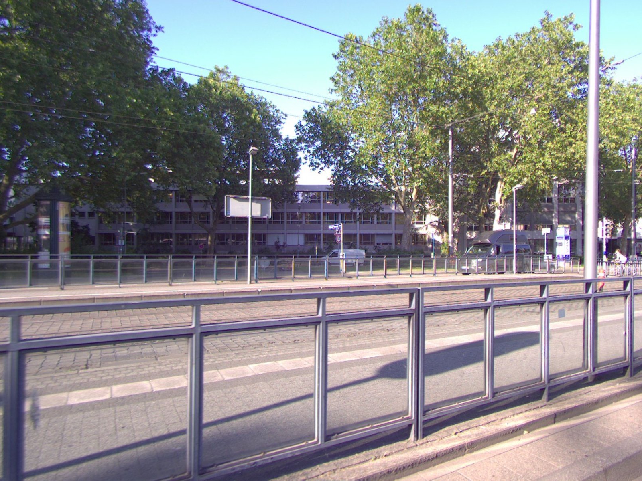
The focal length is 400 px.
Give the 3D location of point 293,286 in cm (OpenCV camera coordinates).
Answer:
(-80, 132, 1186)

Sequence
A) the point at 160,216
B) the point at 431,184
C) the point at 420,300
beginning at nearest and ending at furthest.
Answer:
the point at 420,300
the point at 431,184
the point at 160,216

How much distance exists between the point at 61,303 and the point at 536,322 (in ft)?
32.0

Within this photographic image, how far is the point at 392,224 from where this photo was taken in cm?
6051

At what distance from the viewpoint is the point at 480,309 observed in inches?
382

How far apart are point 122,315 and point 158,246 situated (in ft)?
178

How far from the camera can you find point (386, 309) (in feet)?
30.9

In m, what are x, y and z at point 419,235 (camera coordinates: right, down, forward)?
(14.38, -0.76, 57.17)

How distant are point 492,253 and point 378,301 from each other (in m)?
12.0

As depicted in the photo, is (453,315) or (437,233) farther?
(437,233)

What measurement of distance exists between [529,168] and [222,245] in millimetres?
42752

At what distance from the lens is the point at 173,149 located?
2358cm

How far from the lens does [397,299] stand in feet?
37.6

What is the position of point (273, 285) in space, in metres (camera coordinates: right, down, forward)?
(-1.38, 1.28, 11.65)

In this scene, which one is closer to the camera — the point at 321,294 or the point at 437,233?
the point at 321,294

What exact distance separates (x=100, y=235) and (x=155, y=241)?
36.9ft

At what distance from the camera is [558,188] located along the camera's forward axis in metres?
54.0

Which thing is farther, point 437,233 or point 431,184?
point 437,233

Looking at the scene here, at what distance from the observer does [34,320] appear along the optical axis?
797 cm

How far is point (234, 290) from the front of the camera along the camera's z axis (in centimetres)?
1095

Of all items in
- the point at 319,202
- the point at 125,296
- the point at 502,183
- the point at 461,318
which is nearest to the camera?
the point at 461,318

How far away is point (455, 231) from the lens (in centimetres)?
6090

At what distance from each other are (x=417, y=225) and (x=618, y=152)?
25237 mm
